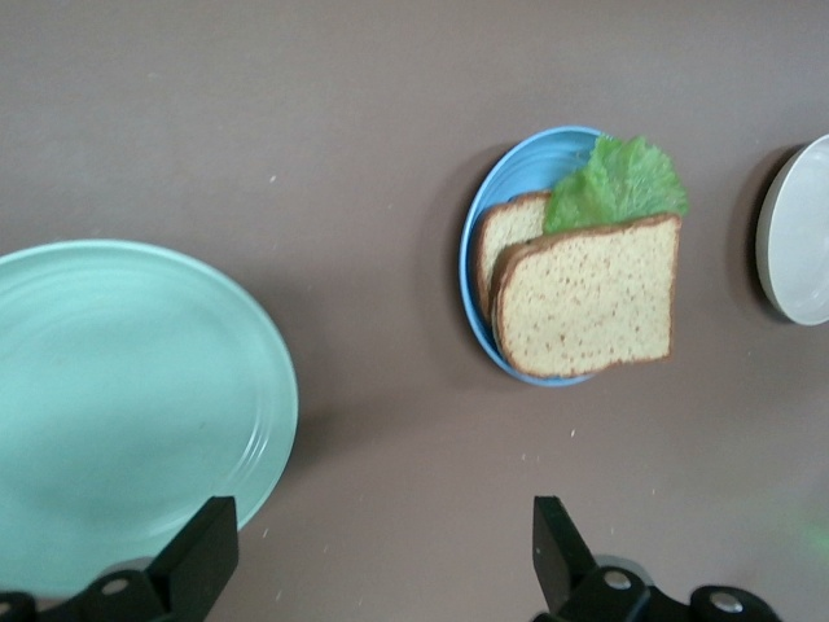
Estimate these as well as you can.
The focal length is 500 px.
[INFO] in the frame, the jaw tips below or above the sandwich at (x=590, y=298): below
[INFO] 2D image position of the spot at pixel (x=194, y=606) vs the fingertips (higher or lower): lower
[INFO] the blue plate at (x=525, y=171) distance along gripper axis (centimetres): 22.6
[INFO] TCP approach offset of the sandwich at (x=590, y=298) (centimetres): 20.6
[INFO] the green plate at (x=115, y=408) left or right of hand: left
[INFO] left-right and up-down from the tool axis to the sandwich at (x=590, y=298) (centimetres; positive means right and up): [13.4, 5.7]
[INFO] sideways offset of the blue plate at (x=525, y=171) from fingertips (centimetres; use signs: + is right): 9.0
